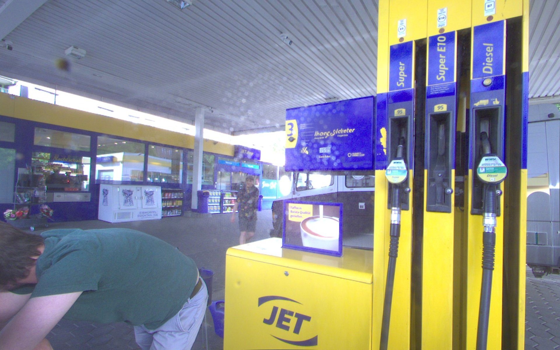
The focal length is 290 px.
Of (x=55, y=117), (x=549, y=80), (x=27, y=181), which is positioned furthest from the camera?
(x=55, y=117)

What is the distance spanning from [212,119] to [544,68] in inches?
574

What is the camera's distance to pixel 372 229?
5.21 meters

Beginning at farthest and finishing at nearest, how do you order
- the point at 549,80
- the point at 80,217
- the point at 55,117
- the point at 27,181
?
1. the point at 80,217
2. the point at 55,117
3. the point at 27,181
4. the point at 549,80

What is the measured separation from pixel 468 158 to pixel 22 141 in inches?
424

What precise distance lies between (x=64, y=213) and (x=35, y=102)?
327 cm

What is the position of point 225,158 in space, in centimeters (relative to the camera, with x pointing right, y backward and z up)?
(-314, -1642, 120)

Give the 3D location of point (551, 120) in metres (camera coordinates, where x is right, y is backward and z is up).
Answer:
(1.10, -1.16, 0.23)

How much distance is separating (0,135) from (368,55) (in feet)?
34.2

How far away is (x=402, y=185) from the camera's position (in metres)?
1.26

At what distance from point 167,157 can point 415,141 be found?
17.7 meters

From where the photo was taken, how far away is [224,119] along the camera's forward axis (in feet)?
47.7

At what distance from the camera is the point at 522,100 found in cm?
116

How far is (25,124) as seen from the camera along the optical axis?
822cm

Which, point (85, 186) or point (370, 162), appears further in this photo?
point (85, 186)

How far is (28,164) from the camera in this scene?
8281mm

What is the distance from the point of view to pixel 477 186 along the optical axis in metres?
1.12

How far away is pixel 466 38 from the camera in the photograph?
3.40ft

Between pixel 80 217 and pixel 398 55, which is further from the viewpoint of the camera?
pixel 80 217

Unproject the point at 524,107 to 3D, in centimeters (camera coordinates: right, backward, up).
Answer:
(93, -109, 27)

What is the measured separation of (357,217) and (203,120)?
30.1 feet

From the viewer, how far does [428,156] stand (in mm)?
1375

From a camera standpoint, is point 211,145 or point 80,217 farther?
point 211,145
